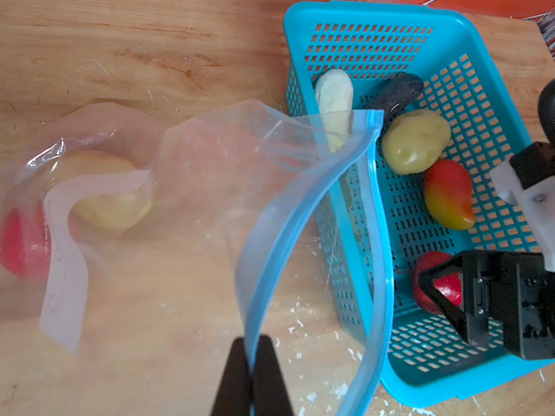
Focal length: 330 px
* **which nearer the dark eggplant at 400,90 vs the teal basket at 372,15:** teal basket
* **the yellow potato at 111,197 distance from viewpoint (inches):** 11.7
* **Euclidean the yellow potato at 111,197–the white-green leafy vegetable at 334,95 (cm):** 26.5
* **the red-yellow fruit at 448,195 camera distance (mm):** 392
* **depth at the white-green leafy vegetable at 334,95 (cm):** 39.3
